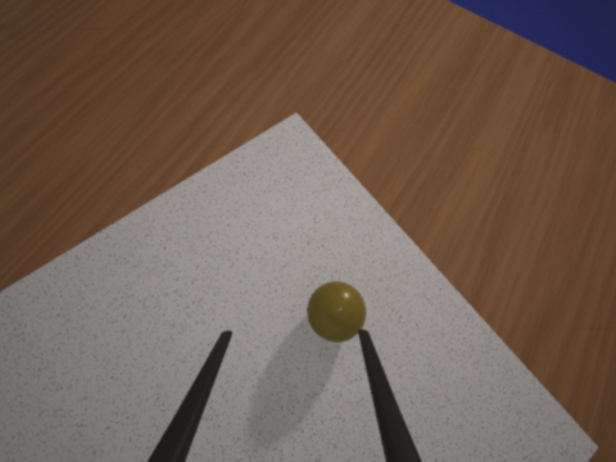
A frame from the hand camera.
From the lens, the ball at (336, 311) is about 20 cm away.
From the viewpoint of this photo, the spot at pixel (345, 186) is 28 cm away.
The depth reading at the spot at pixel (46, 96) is 29 cm.
